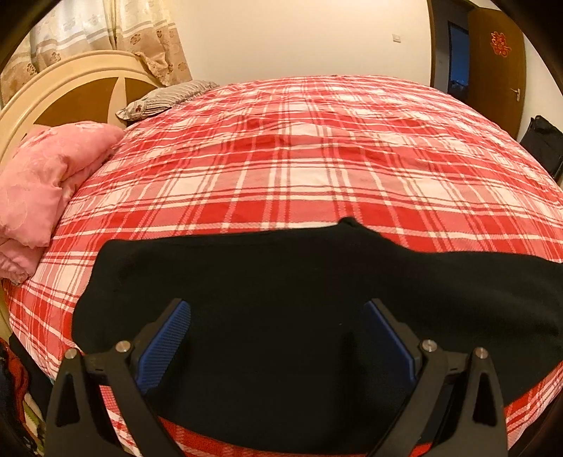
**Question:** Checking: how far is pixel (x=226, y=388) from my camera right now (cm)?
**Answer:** 10.6 cm

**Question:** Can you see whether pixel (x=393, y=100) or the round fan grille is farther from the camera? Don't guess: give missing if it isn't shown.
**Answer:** missing

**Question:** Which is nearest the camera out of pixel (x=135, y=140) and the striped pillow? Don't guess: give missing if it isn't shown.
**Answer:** Pixel (x=135, y=140)

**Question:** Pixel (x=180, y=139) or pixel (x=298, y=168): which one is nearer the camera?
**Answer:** Pixel (x=298, y=168)

